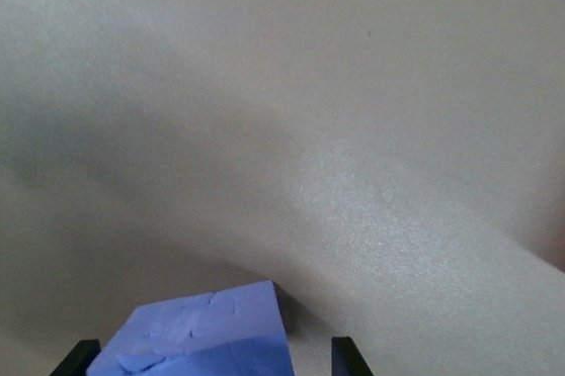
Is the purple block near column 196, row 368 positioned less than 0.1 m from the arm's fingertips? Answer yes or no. Yes.
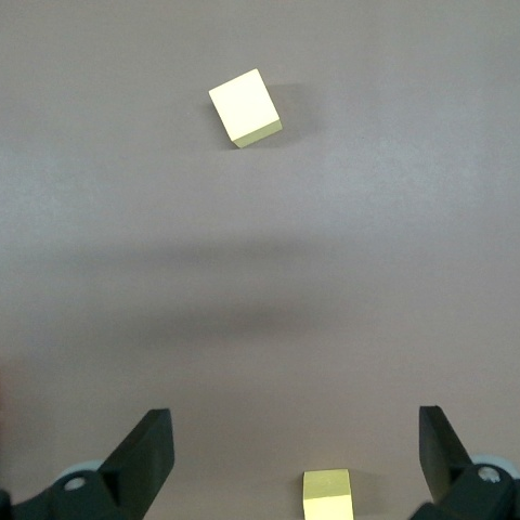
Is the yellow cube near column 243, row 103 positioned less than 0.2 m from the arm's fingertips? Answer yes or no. No.
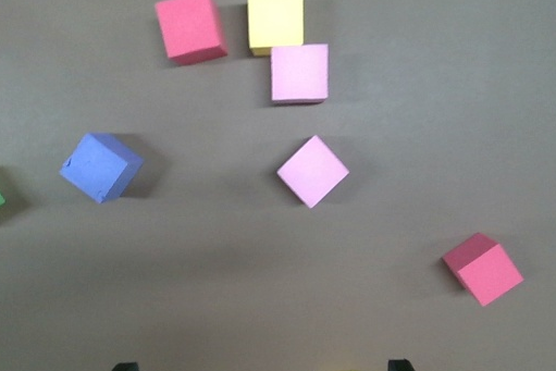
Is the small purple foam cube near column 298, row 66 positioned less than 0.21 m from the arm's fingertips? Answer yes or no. No.
